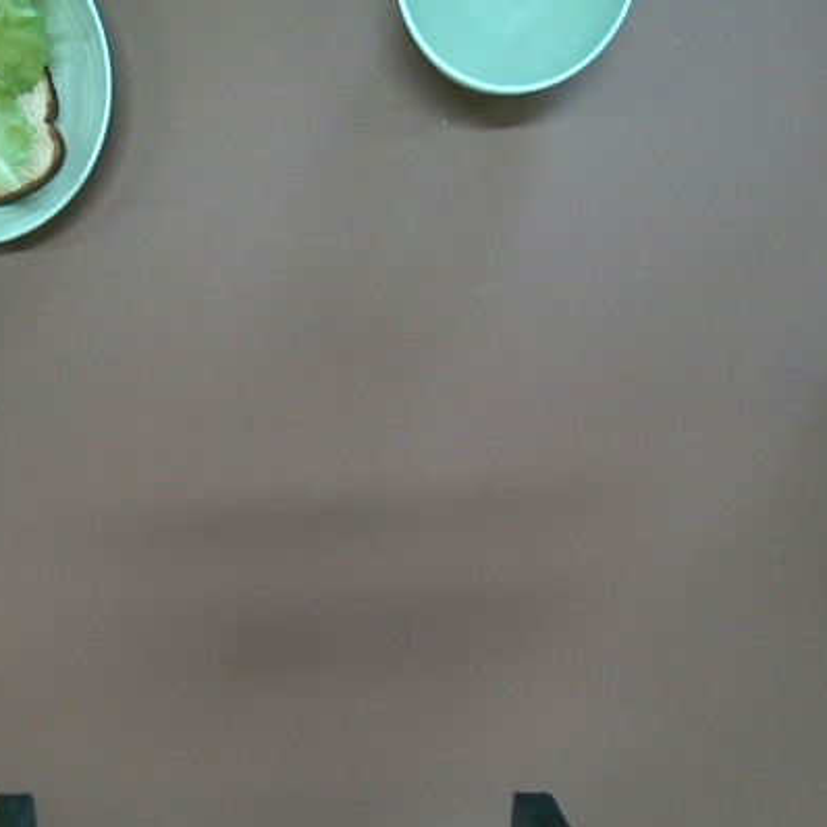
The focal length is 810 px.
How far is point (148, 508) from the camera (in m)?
0.57
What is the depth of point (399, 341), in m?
0.54
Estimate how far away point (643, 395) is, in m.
0.54
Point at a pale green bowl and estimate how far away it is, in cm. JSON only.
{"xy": [497, 46], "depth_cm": 48.3}
